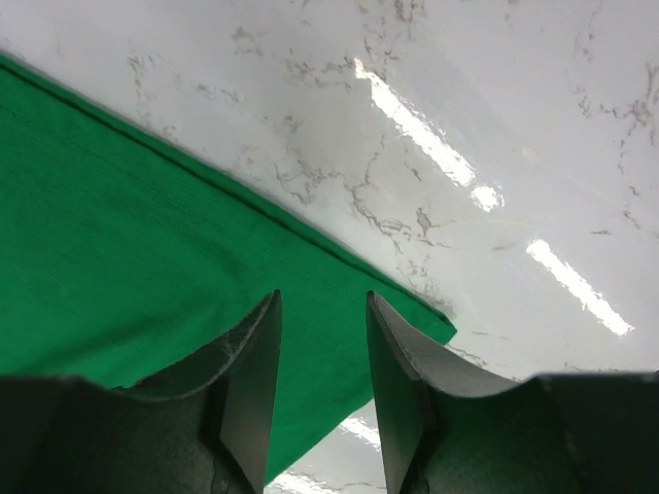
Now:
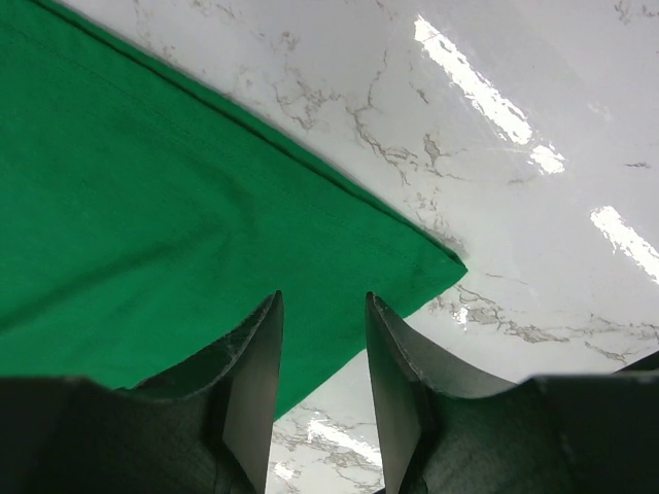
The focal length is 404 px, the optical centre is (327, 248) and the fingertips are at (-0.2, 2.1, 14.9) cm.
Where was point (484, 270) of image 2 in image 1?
[470, 328]
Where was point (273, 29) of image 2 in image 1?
[276, 113]
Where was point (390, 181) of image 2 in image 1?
[385, 251]
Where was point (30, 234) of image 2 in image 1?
out of view
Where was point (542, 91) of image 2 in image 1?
[520, 170]
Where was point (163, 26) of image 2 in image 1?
[164, 107]
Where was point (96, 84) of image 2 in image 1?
[88, 161]
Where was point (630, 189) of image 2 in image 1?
[593, 254]
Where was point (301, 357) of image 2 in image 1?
[291, 423]
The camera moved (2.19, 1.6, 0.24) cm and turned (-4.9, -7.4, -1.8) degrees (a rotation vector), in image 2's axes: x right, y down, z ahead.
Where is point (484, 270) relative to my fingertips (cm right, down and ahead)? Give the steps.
Match in image 1: (470, 328)
Lens distortion: small
With the camera's turn undone = (470, 328) rotated by (4.9, 7.4, 1.8) degrees = (527, 301)
Disparity in x = 527 − 484 = 43 px
Pixels from centre = 527 − 327 = 200 px
Depth = (focal length × move right − pixels from centre × move ahead) ÷ disparity = (404 × 2.19 − 200 × 0.24) ÷ 43 = (884.76 − 48) ÷ 43 = 836.76 ÷ 43 = 19.5 cm
Right of the camera = (x − centre x) × depth ÷ focal length = (484 − 327) × 19.5 ÷ 404 = 7.6 cm
Down from the camera = (y − centre y) × depth ÷ focal length = (270 − 248) × 19.5 ÷ 404 = 1.1 cm
Offset = (right, down, depth) − fingertips = (7.6, 1.1, 19.5) − (-0.2, 2.1, 14.9) = (7.8, -1.0, 4.6) cm
Between the fingers? no
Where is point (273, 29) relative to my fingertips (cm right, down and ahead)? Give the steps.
Match in image 1: (276, 113)
Lens distortion: small
With the camera's turn undone = (276, 113) rotated by (4.9, 7.4, 1.8) degrees = (333, 74)
Disparity in x = 333 − 273 = 60 px
Pixels from centre = 333 − 327 = 6 px
Depth = (focal length × move right − pixels from centre × move ahead) ÷ disparity = (404 × 2.19 − 6 × 0.24) ÷ 60 = (884.76 − 1.44) ÷ 60 = 883.32 ÷ 60 = 14.7 cm
Right of the camera = (x − centre x) × depth ÷ focal length = (273 − 327) × 14.7 ÷ 404 = -2.0 cm
Down from the camera = (y − centre y) × depth ÷ focal length = (29 − 248) × 14.7 ÷ 404 = -8.0 cm
Offset = (right, down, depth) − fingertips = (-2.0, -8.0, 14.7) − (-0.2, 2.1, 14.9) = (-1.8, -10.1, -0.2) cm
Between the fingers? no
